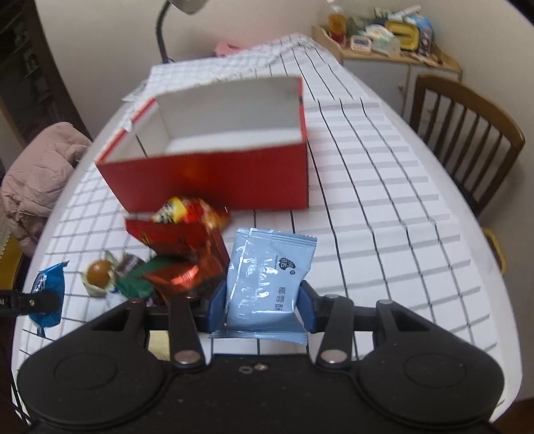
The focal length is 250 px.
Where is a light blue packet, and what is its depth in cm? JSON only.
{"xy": [267, 280], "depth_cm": 13.1}
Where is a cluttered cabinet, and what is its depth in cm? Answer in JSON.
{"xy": [383, 36], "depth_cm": 64.7}
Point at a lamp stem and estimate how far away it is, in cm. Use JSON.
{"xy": [160, 30], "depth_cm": 66.7}
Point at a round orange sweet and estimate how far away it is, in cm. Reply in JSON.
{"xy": [98, 272], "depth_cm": 27.0}
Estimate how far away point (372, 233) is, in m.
0.29
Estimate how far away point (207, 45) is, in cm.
88.1
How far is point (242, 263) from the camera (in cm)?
13.4
